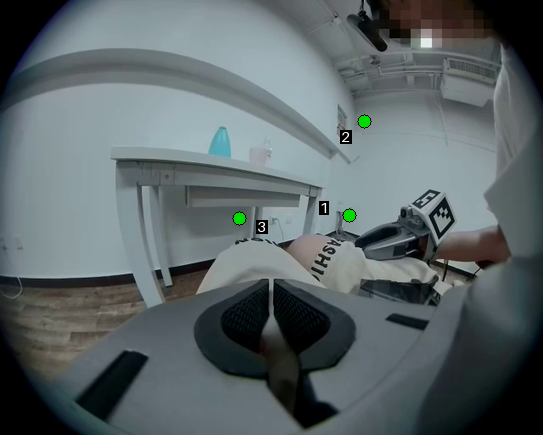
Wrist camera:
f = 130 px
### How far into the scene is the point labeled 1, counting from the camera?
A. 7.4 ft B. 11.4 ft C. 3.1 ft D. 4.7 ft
A

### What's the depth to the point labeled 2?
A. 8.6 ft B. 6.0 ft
B

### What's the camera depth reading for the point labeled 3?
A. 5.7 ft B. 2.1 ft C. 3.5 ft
C

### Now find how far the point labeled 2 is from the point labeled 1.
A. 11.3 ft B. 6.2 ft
B

